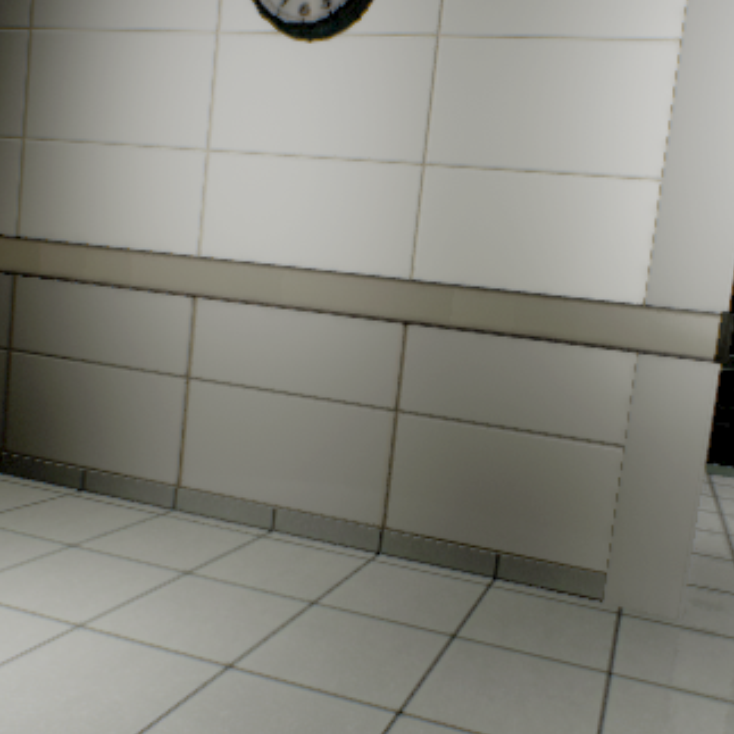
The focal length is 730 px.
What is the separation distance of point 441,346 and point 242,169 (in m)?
1.18

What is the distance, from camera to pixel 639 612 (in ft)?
8.57

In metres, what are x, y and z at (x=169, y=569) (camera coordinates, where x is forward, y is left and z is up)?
(2.74, 0.69, -0.73)

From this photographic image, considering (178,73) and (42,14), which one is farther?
(42,14)

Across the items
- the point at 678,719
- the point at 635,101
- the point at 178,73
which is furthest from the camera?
the point at 178,73

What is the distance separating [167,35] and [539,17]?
5.43 feet

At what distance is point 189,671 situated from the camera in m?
2.02

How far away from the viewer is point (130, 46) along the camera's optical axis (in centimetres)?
345

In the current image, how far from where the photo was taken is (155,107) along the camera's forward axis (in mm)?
3413

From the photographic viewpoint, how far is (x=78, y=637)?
2.18 metres

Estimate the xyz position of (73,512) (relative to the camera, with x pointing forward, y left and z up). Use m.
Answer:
(3.31, 1.22, -0.63)

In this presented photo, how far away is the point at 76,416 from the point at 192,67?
1690 millimetres

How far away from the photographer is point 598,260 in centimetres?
267

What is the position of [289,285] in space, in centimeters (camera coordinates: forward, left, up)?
(313, 30, 34)

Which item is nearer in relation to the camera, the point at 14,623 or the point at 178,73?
the point at 14,623

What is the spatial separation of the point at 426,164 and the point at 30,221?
197 centimetres

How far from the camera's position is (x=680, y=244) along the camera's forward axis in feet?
8.29

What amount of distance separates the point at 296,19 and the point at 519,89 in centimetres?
97

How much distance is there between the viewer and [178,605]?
2.43 m

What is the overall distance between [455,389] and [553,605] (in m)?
0.91

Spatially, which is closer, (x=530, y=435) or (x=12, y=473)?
(x=530, y=435)

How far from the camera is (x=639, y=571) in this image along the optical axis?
8.60 ft

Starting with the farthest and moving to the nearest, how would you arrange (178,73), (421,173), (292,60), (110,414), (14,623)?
1. (110,414)
2. (178,73)
3. (292,60)
4. (421,173)
5. (14,623)
